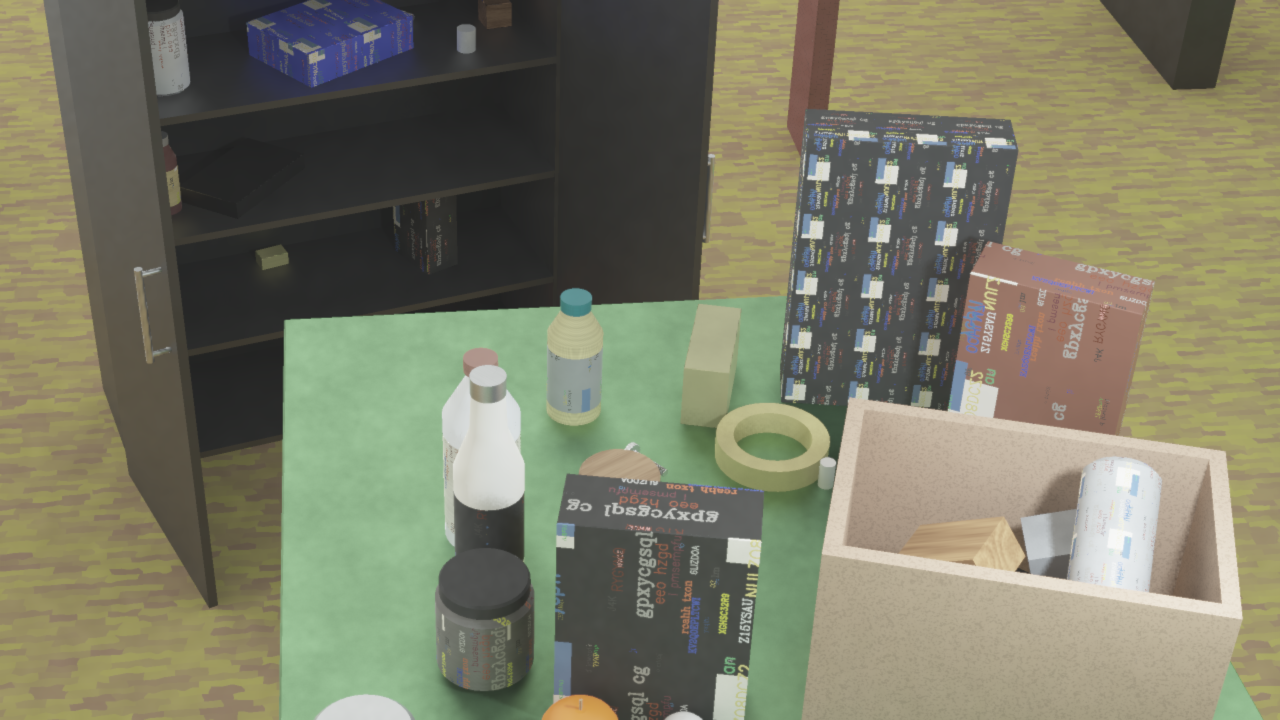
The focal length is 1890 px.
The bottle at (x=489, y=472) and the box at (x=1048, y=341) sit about 0.52m from each other.
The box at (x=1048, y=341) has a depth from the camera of 1.69m.
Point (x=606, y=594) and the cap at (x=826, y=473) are 0.40m apart.
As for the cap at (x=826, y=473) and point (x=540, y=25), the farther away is point (x=540, y=25).
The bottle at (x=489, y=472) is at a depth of 1.55m.
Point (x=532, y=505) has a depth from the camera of 1.75m.
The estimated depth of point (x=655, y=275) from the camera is 2.94m.
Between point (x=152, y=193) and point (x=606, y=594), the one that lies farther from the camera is point (x=152, y=193).
